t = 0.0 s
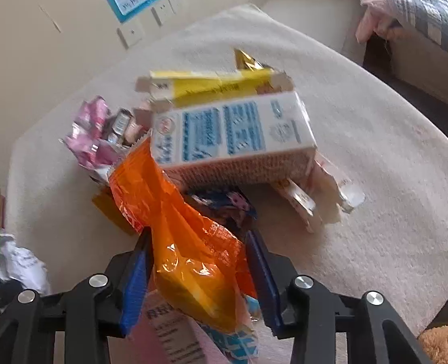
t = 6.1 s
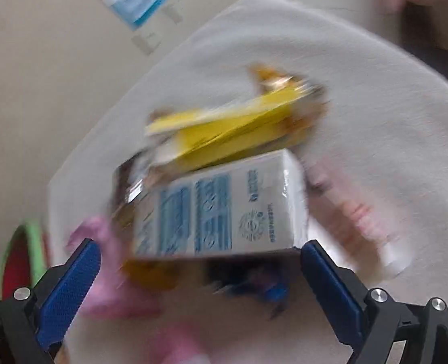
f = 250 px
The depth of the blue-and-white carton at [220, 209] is 14 centimetres.
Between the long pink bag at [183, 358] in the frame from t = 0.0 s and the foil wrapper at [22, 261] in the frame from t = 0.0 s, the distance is 16 centimetres.
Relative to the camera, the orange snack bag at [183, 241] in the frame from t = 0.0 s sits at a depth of 11 centimetres.
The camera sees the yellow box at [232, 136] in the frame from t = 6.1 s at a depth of 16 centimetres.
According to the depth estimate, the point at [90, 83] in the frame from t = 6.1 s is 61 centimetres from the camera.
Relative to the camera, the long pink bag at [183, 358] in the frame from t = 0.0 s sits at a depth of 12 centimetres.
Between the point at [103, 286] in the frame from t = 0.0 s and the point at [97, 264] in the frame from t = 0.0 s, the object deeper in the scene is the point at [97, 264] in the frame from t = 0.0 s.
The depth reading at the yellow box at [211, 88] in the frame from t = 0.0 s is 19 centimetres.
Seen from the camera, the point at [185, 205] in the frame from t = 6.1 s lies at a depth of 15 centimetres.
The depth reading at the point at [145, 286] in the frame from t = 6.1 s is 20 centimetres.
